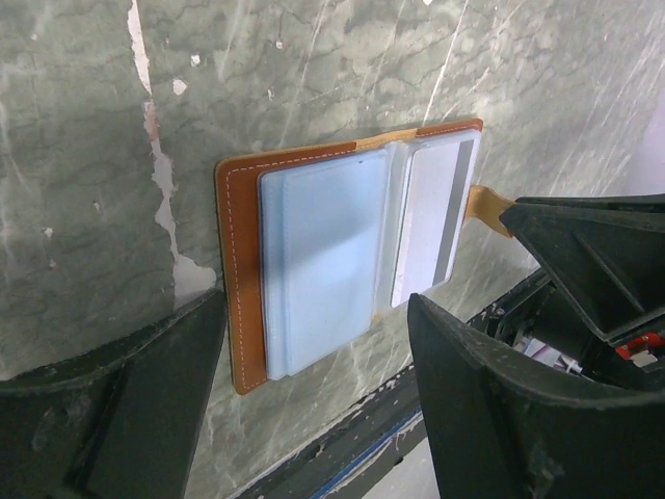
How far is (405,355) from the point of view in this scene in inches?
11.12

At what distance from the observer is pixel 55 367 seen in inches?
3.16

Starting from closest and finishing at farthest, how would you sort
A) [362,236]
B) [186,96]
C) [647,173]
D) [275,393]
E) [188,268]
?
[186,96]
[188,268]
[362,236]
[275,393]
[647,173]

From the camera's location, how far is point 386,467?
32.9cm

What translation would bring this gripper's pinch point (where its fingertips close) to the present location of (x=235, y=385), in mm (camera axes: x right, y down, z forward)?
(-43, 38, 25)

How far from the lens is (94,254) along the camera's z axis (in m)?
0.116

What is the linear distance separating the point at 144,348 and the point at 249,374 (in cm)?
9.0

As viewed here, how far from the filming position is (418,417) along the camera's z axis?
1.099 ft

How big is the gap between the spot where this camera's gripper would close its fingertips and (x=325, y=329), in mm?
38

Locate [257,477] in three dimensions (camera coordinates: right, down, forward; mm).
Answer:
(-40, 122, 218)

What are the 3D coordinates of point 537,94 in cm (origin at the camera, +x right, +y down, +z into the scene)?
(13.4, -10.3, 26.2)

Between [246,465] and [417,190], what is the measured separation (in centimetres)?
16.2

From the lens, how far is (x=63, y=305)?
0.115 meters

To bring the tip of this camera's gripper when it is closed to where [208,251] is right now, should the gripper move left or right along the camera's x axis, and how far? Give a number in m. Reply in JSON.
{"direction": "left", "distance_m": 0.044}

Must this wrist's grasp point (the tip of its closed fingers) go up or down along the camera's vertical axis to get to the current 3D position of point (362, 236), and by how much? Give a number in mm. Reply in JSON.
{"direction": "up", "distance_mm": 26}

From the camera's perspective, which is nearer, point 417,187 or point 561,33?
point 417,187

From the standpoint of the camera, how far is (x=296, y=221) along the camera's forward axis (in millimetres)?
148

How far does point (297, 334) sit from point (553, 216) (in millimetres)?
142

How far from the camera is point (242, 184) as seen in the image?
0.134 meters

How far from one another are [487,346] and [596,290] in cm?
14.7

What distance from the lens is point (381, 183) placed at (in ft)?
0.562

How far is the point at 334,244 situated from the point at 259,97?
0.063m

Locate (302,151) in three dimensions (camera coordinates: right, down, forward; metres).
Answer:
(-0.010, -0.036, 0.147)

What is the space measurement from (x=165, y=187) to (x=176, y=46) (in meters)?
0.039

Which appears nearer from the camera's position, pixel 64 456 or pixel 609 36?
pixel 64 456

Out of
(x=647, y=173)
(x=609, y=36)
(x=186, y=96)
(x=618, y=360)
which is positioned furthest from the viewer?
(x=647, y=173)
